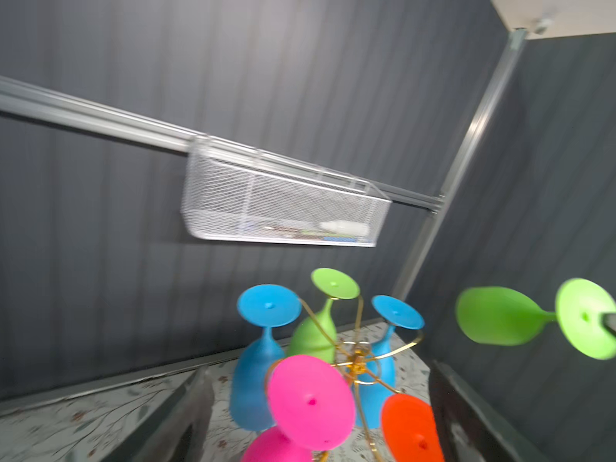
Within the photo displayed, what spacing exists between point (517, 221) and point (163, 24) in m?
0.877

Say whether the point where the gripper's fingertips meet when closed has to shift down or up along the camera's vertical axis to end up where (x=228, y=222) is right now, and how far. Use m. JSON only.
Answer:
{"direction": "up", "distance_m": 0.062}

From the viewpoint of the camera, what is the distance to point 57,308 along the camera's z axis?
44.9 centimetres

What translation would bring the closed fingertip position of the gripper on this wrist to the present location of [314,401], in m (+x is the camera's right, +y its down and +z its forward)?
(0.002, 0.082, 0.123)

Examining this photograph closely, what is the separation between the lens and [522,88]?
2.273 ft

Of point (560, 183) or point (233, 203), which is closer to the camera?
point (233, 203)

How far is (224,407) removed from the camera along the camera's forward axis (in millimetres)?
534

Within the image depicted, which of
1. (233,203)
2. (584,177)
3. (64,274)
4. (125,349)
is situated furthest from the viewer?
(584,177)

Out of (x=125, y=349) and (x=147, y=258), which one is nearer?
(x=147, y=258)

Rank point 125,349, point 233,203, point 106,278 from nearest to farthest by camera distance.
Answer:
point 233,203 → point 106,278 → point 125,349

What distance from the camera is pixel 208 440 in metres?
0.477

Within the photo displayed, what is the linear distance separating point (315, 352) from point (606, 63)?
879mm

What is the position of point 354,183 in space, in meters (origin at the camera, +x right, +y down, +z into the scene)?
(0.115, -0.107, 0.621)

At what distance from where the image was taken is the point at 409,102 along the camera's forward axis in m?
0.629

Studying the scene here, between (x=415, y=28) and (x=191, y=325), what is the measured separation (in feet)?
2.564

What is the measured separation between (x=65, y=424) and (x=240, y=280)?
348 mm

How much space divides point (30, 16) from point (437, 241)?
0.990 metres

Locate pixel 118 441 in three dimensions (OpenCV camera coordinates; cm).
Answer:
(-31.0, 32.4, 44.2)

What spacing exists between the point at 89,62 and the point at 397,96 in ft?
1.842

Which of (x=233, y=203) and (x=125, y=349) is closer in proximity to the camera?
(x=233, y=203)

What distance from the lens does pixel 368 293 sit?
2.977ft

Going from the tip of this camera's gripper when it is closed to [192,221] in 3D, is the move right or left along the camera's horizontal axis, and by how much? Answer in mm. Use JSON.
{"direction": "left", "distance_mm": 167}

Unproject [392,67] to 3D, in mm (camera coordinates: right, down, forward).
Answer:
(189, -336, 561)

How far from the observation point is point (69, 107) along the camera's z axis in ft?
1.112

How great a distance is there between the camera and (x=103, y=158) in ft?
1.288

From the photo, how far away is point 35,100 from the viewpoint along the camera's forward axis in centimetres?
32.4

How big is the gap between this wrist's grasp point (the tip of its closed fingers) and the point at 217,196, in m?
0.322
